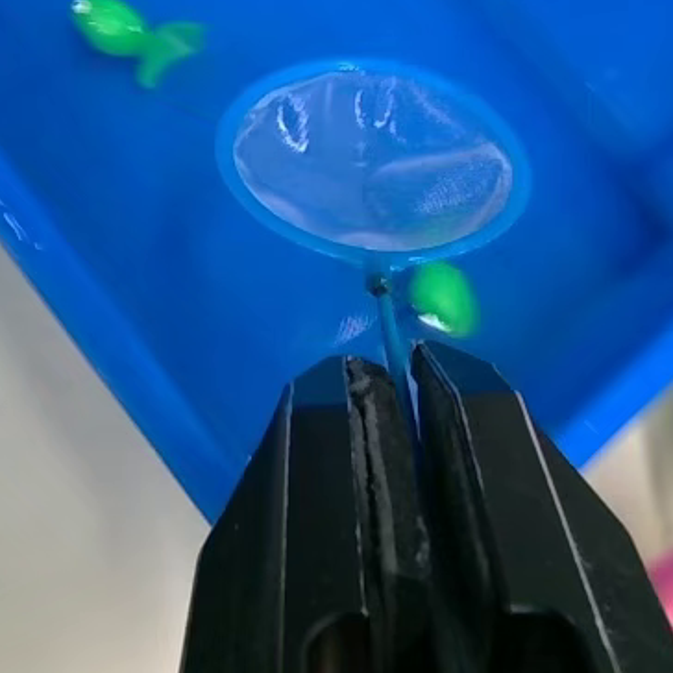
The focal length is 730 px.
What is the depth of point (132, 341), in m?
0.154
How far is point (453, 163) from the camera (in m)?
0.182
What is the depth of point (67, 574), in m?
0.205
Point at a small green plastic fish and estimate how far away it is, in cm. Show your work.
Location: (108, 23)
Endpoints: (74, 21), (180, 59)
Span in the image = sqrt((180 - 74)**2 + (59 - 21)**2) = 113 px
Physical span ~ 3.3 cm
Depth = focal length * physical span / span in the image = 730 * 3.3 / 113 = 21.3 cm
